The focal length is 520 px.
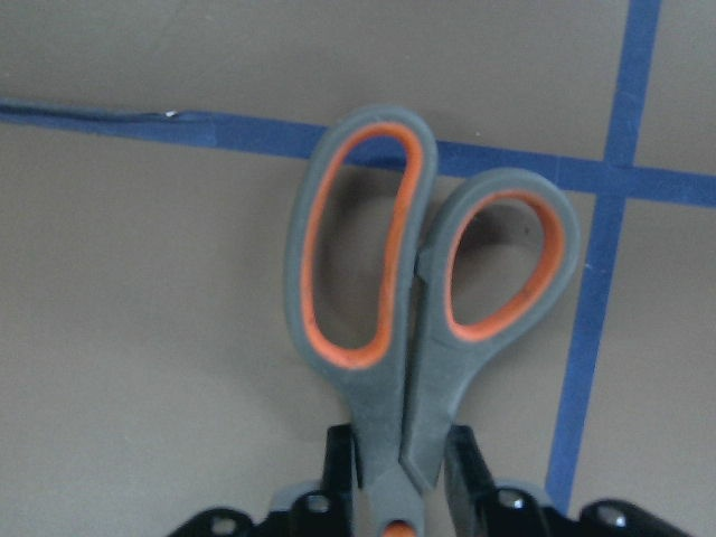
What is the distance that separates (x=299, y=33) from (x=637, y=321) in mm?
137

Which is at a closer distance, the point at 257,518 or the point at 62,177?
the point at 62,177

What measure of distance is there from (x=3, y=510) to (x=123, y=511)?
3.6cm

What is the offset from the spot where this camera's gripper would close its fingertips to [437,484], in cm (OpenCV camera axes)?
(1.3, 1.1, 0.6)

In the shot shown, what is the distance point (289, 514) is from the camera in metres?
0.111

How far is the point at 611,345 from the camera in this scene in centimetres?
16.7

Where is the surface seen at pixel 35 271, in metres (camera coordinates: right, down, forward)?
(-0.093, 0.000, 0.148)

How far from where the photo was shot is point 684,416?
17.4 centimetres

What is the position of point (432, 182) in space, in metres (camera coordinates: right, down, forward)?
(0.021, -0.026, 0.152)

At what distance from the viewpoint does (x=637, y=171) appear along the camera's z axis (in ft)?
0.525

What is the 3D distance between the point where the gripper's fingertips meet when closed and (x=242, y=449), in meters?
0.049

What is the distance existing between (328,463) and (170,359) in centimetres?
5.8

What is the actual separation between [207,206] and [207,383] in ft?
0.175

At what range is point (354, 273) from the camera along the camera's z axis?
0.157 metres

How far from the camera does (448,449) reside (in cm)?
14.8

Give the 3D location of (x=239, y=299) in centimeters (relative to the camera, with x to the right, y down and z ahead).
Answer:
(-3.6, 0.9, 15.5)

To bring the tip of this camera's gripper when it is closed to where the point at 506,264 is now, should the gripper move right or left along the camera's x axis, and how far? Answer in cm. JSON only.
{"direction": "right", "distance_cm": 3.3}

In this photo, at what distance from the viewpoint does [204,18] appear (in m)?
0.143

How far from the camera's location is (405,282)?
0.499 ft

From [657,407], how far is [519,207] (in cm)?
8.3

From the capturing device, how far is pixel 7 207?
0.145 metres

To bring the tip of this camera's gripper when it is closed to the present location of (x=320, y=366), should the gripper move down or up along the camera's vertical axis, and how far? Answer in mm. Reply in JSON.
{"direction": "up", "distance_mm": 29}
